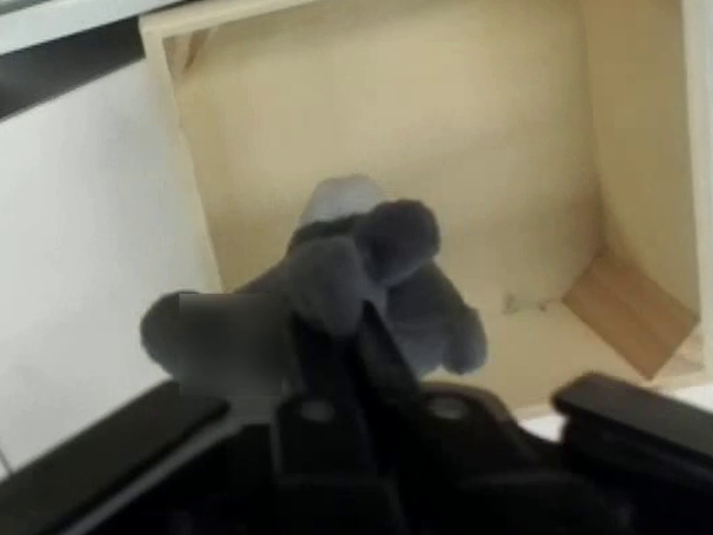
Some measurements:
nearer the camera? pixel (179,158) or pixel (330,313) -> Pixel (330,313)
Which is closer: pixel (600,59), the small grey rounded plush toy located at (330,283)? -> The small grey rounded plush toy located at (330,283)
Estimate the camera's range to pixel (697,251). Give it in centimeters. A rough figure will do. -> 28 cm
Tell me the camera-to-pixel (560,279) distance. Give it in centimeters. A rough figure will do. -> 34 cm
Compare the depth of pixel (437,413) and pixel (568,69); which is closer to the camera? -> Pixel (437,413)
